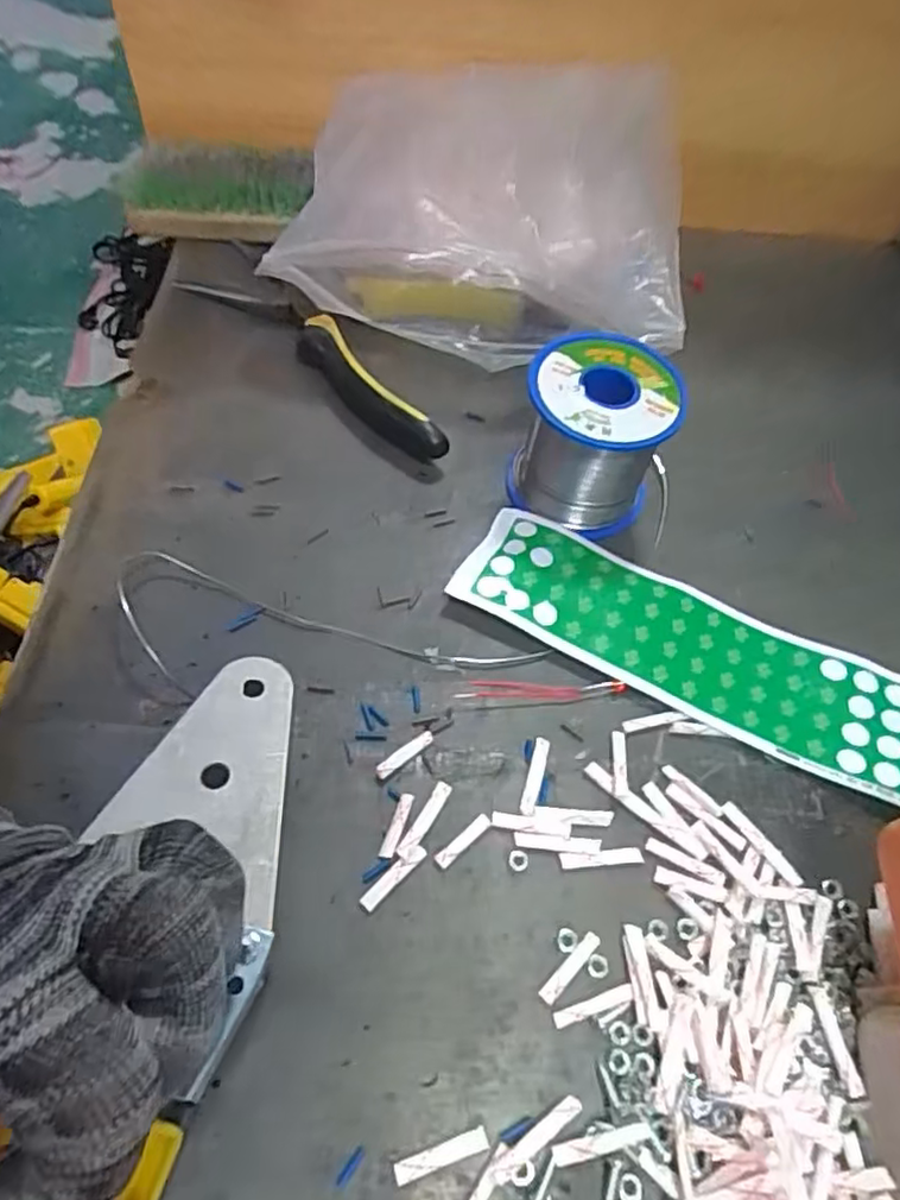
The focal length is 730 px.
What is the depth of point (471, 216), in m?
0.33
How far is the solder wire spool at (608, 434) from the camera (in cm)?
33.0
